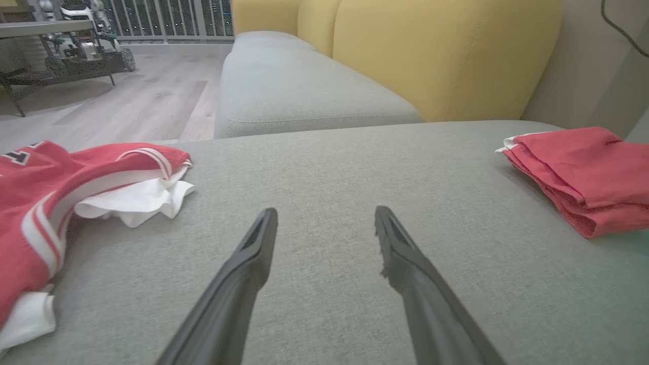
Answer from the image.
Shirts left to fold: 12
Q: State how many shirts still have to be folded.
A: There are 12 shirts left to fold.
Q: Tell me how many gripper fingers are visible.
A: There are two gripper fingers visible.
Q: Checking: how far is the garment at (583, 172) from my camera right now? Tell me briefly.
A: The depth is 0.263 meters.
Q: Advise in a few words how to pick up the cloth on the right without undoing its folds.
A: Grip all the layers together, lift gently.
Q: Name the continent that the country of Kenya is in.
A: Africa
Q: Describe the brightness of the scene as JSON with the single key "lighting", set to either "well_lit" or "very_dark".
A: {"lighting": "well_lit"}
